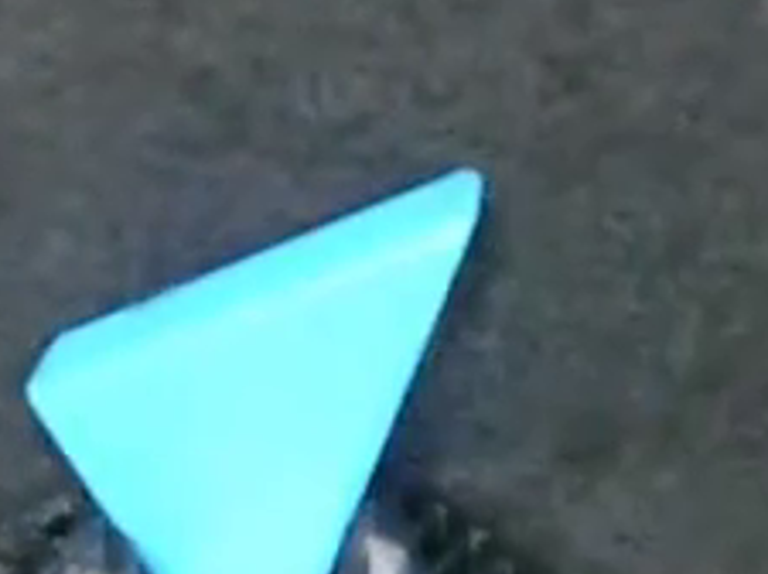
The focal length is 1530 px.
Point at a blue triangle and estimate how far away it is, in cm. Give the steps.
Position in the image: (226, 411)
Endpoints: (78, 328), (377, 455)
Span in pixels = √((377 − 78)² + (455 − 328)²) = 325 px
Actual span ≈ 2.3 cm
Distance = focal length × actual span ÷ span in pixels = 1530 × 2.3 ÷ 325 = 10.8 cm
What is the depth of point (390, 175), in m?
0.10
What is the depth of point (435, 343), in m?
0.11
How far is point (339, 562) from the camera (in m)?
0.12
